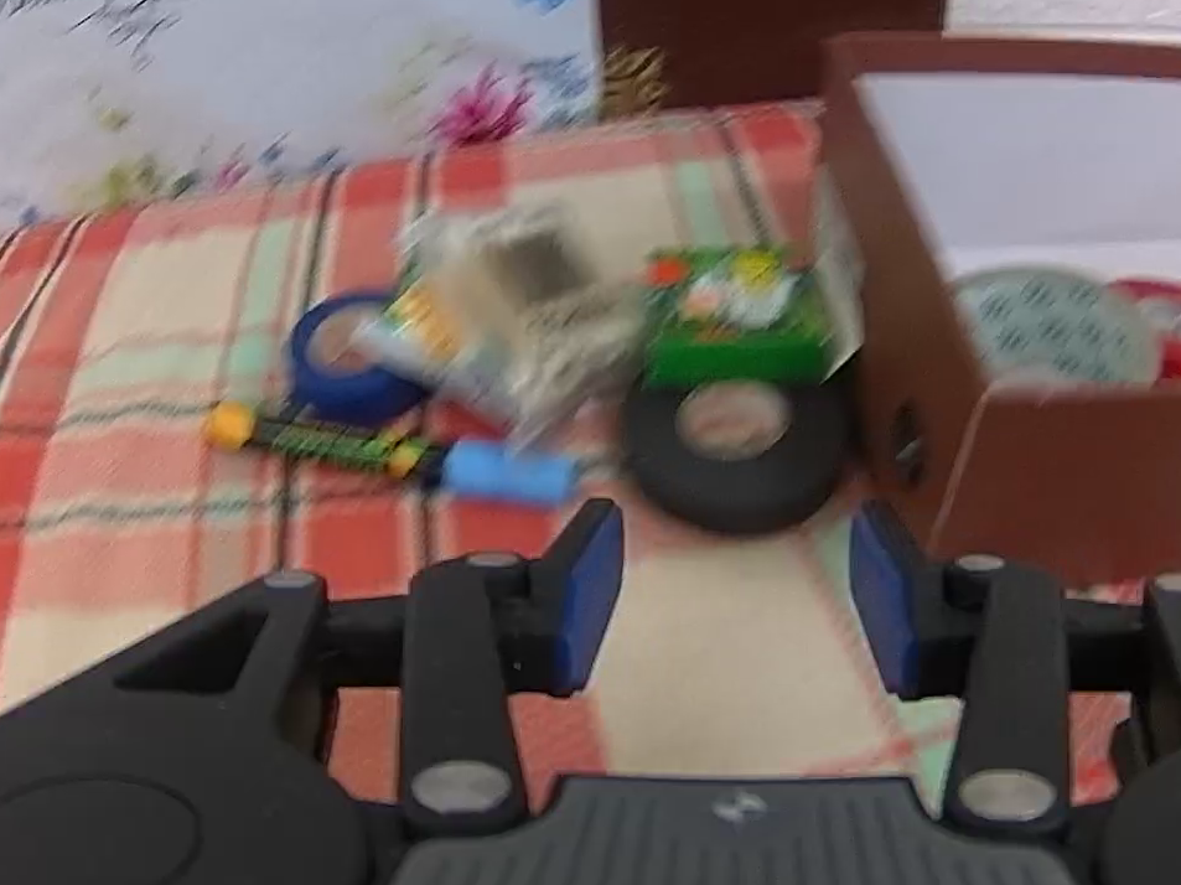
Q1. If the photo were rotated 180 degrees, would the blue tape roll at (x=336, y=383) be to the right or left of the green packet at (x=729, y=310)?
A1. Right.

Q2. Trimming the image upward from its lower edge, which of the green packet at (x=729, y=310) or the black tape roll at (x=729, y=456) is the last to be trimmed off?
A2. The green packet.

Q3. If each half of the frame held a separate inventory, which half's inventory, right or left, would contain the blue tape roll at (x=336, y=383)?
A3. Left.

Q4. If pixels are streamed from the bottom row upward, does the green packet at (x=729, y=310) arrive before the black tape roll at (x=729, y=456)?
A4. No.

